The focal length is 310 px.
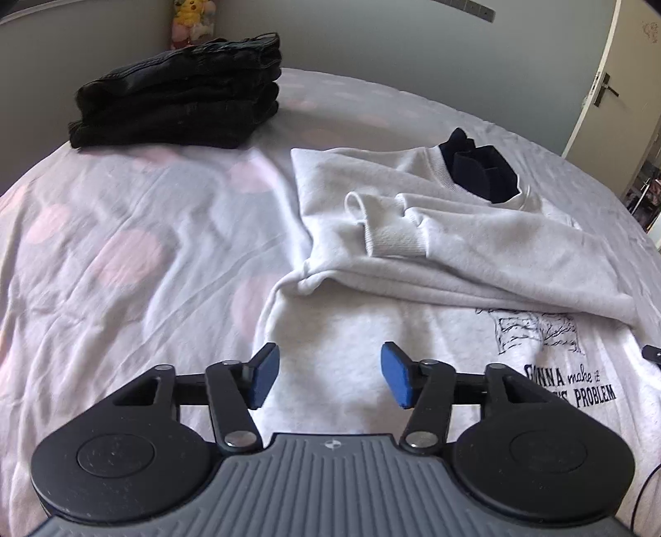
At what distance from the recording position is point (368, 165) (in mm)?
330

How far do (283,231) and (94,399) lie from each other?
219 mm

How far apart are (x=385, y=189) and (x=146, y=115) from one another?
351 millimetres

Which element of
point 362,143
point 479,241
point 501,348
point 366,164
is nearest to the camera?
point 501,348

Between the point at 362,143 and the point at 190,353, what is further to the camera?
the point at 362,143

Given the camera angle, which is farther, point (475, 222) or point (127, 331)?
point (475, 222)

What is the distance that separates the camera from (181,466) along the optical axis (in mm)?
47

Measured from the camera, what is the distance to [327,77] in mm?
838

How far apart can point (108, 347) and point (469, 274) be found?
300 millimetres

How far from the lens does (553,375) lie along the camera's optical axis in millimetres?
223

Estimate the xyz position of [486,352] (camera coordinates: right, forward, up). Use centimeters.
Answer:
(13.0, 23.1, -6.4)

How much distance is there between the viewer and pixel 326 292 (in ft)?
0.802

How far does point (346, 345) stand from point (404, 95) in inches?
36.04

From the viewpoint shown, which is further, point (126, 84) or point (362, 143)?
point (362, 143)

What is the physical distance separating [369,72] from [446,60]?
0.449 m

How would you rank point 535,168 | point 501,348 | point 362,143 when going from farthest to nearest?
point 535,168
point 362,143
point 501,348

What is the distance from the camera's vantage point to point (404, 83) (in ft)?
4.801

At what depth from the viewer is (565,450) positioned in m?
0.045

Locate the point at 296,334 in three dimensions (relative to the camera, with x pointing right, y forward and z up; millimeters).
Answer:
(-25, 213, -41)

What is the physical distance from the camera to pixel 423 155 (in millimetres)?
395

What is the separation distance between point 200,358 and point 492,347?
0.232 m

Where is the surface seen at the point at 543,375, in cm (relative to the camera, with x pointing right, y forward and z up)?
(19.1, 22.1, -8.9)

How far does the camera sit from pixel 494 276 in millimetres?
255
